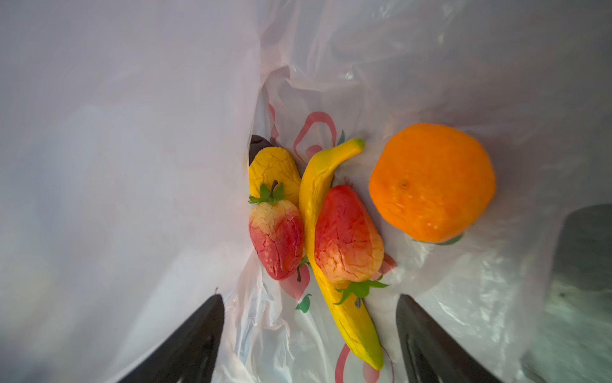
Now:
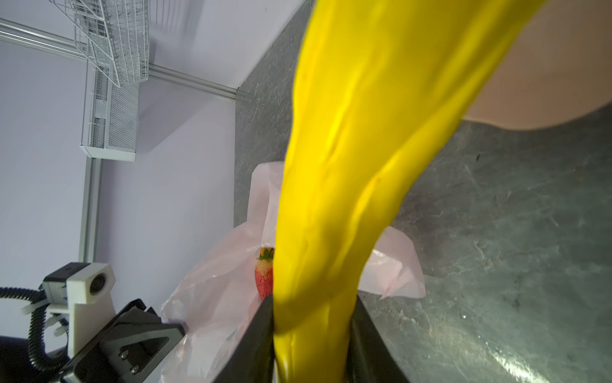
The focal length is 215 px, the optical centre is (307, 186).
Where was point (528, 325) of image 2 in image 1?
out of view
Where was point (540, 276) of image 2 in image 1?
out of view
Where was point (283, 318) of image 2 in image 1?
moved
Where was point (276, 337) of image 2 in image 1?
moved
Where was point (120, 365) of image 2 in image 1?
out of view
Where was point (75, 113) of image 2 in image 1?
out of view
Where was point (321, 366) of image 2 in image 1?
moved
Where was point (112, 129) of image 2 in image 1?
out of view
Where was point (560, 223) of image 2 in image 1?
out of view
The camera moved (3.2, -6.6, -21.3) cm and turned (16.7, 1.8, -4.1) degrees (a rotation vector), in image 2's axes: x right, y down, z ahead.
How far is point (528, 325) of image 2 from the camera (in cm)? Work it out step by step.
In image 1: out of view, so can't triangulate
Estimated depth: about 16.6 cm
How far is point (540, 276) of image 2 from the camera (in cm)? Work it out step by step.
In image 1: out of view, so can't triangulate
Estimated depth: about 16.2 cm
